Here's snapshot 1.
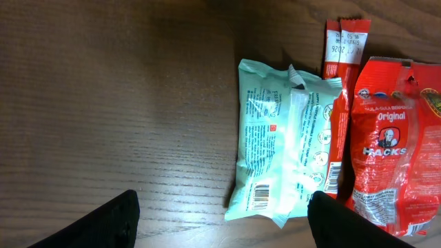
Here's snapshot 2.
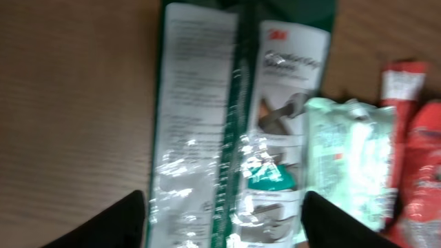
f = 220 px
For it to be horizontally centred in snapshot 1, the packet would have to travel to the left.
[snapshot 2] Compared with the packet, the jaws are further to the left in the image.
